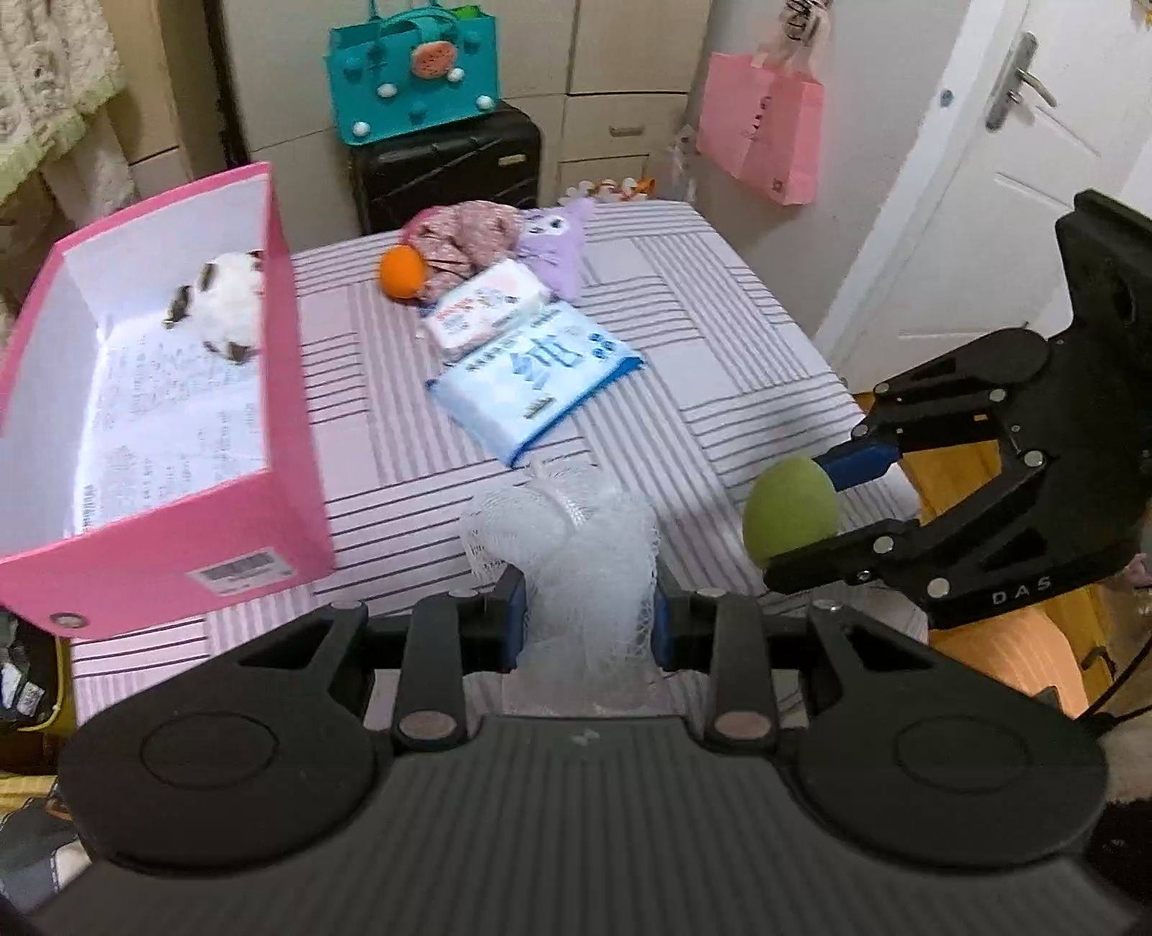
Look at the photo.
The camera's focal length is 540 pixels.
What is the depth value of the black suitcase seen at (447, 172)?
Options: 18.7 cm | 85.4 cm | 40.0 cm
85.4 cm
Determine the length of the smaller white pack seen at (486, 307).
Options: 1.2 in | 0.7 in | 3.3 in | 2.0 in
3.3 in
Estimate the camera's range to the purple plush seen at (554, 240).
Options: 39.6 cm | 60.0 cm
39.6 cm
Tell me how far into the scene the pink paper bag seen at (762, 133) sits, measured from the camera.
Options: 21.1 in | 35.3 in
35.3 in
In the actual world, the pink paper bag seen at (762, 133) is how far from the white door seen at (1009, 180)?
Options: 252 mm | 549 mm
549 mm
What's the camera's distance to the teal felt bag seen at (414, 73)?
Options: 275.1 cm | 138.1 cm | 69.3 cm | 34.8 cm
69.3 cm
